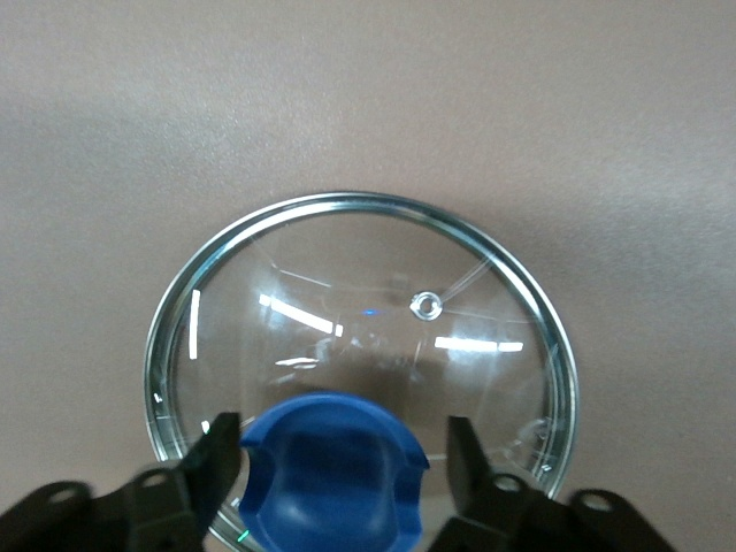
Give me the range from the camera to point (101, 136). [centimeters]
Relative to the camera, point (101, 136) sits at a depth of 17.1cm.

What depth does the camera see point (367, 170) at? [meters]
Along the camera's viewing axis, point (367, 170) is 0.166m out.

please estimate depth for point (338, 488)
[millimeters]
Seen from the camera, point (338, 488) lies at a depth of 136mm.

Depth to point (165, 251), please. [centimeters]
The distance between the lens and point (165, 251) is 17.8cm.

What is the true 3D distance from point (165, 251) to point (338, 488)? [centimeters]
The direct distance between point (165, 251) and point (338, 488) works out to 11.3cm.

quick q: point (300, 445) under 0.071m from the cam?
no

